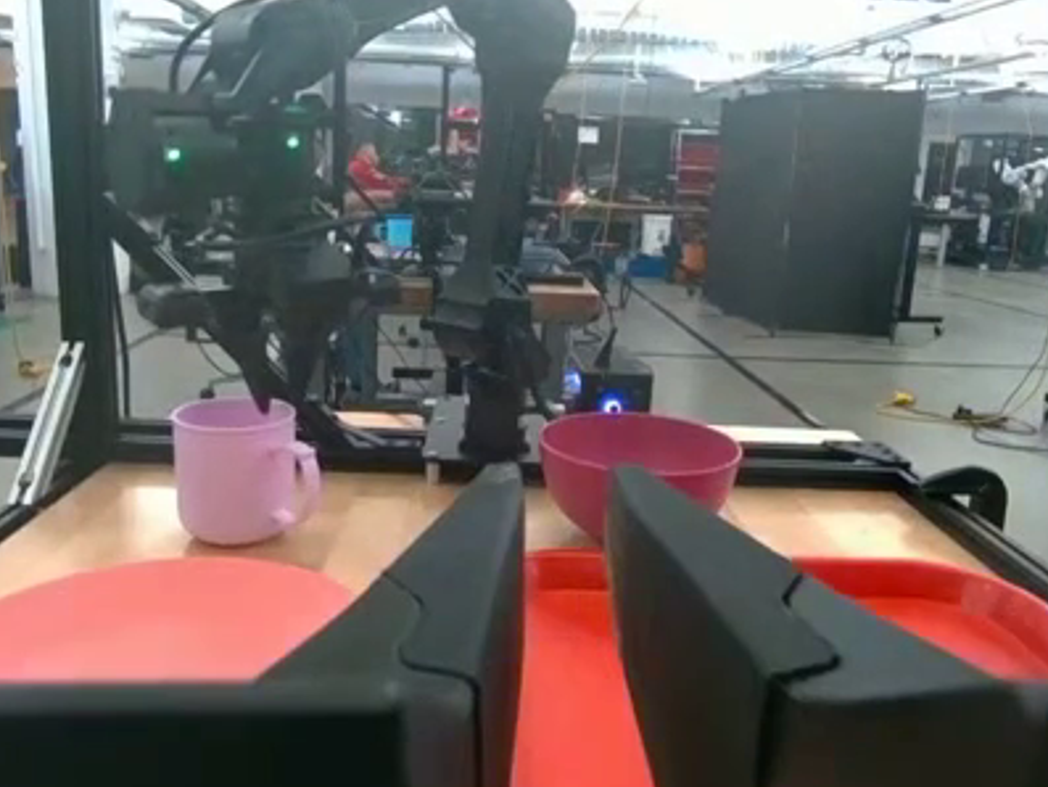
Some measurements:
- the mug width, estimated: 10.4 centimetres
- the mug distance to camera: 61.6 centimetres
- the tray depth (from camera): 53.9 centimetres
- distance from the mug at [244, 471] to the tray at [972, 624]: 50.2 centimetres
